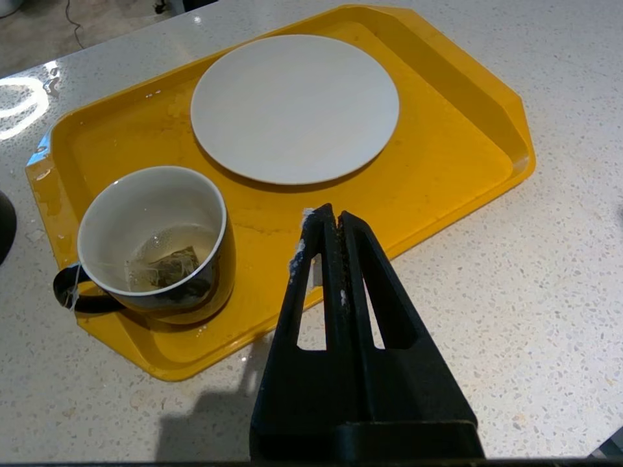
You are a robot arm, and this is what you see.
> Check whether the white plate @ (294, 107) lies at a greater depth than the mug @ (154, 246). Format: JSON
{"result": true}
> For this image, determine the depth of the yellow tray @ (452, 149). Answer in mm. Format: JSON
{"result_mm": 413}
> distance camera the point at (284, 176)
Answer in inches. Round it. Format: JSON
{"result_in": 15}
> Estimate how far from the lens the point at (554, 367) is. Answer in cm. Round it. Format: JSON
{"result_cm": 31}
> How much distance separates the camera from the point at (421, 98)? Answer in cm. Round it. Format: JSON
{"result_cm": 45}
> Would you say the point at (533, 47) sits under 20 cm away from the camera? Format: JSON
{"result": false}
